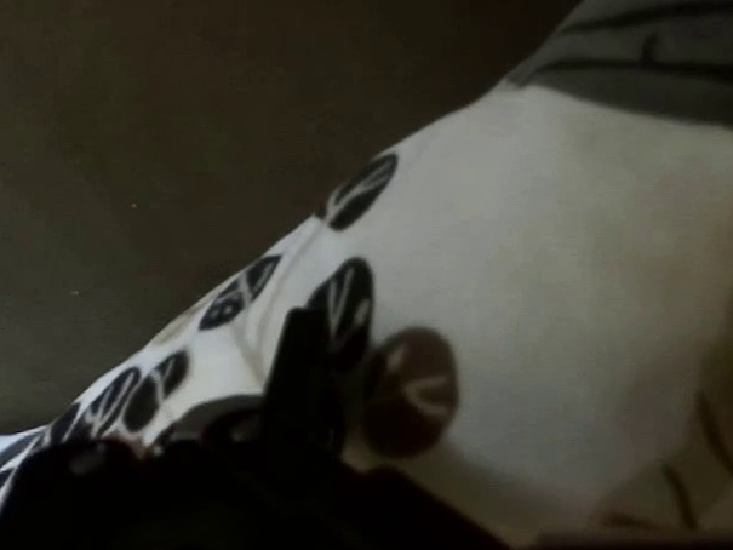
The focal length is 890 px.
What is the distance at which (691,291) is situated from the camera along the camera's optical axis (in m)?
0.129

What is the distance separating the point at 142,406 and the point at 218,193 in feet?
0.205

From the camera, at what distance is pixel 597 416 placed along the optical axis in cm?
13.0

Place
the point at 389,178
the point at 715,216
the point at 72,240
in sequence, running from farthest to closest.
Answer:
the point at 72,240, the point at 389,178, the point at 715,216

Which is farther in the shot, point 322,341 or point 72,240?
point 72,240

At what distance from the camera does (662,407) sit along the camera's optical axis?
130 mm

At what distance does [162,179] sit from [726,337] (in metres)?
0.138

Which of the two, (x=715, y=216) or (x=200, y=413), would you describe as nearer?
(x=715, y=216)

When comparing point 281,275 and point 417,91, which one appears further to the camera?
point 417,91

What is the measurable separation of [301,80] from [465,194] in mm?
70

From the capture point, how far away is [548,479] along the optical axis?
0.132 m

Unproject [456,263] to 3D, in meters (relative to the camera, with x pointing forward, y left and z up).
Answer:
(0.140, -0.014, 0.002)

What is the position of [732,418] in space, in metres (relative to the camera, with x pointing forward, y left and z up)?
(0.134, -0.055, -0.022)

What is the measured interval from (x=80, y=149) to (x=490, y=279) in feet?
0.382

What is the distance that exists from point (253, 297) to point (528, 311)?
0.059 meters

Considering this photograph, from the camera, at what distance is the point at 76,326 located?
250mm

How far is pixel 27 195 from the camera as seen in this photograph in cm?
21.8

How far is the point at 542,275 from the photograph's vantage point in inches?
5.24

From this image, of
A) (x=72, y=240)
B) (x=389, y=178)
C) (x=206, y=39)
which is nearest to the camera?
(x=389, y=178)

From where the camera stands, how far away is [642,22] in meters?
0.134

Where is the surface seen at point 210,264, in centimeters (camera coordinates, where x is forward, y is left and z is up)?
(23.5, 4.1, 0.3)

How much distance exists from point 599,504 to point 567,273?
0.034m

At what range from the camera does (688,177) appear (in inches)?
5.12
